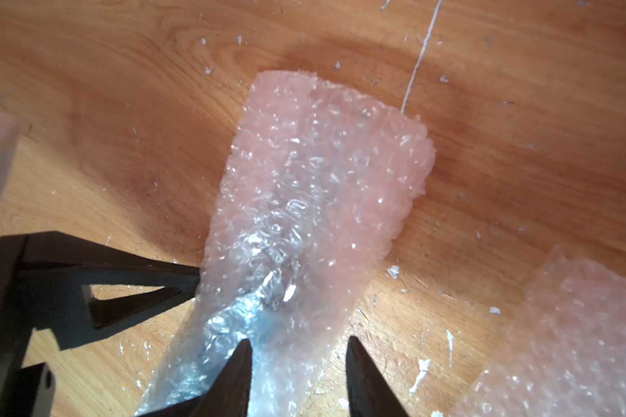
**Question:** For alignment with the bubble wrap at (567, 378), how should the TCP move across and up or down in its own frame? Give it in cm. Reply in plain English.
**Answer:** The in-plane displacement from the gripper axis to the bubble wrap at (567, 378) amounts to 12.6 cm right and 2.9 cm down.

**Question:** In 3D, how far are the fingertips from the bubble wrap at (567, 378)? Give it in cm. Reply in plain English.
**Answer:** Right now, the bubble wrap at (567, 378) is 12.9 cm from the gripper tips.

